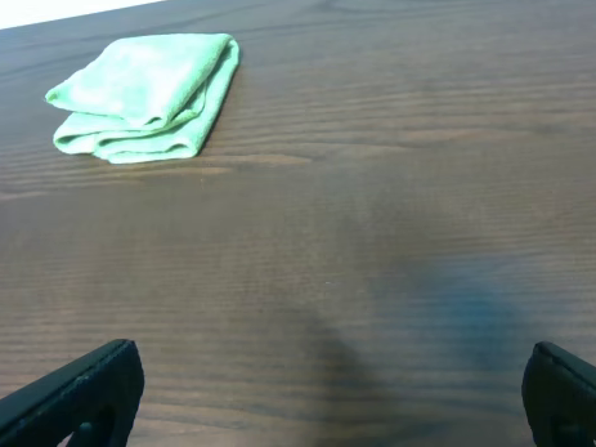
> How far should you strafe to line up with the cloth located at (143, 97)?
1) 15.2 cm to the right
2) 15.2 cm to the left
2
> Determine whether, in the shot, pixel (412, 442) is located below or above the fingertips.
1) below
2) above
1
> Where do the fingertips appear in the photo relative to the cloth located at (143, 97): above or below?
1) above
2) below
2
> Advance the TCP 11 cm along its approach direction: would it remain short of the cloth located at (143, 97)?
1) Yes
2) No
1
